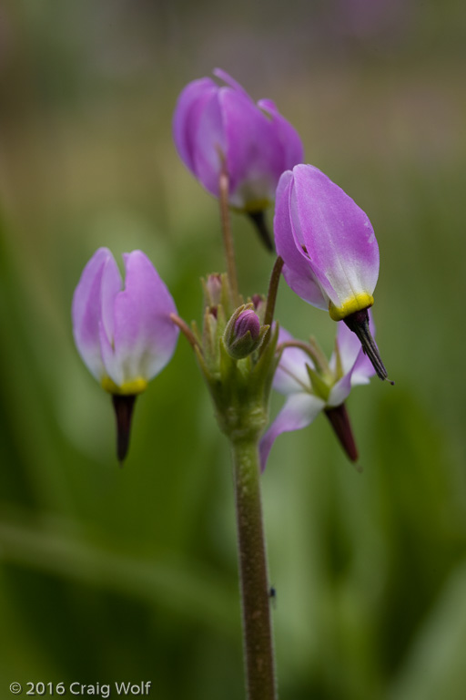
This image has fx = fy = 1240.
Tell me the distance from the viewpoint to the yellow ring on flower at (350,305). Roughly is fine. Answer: About 12 centimetres.
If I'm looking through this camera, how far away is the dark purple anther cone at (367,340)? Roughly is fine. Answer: About 12 centimetres.
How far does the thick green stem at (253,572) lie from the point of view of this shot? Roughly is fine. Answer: About 12 centimetres.
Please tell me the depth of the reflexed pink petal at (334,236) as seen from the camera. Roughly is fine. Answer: About 12 centimetres.
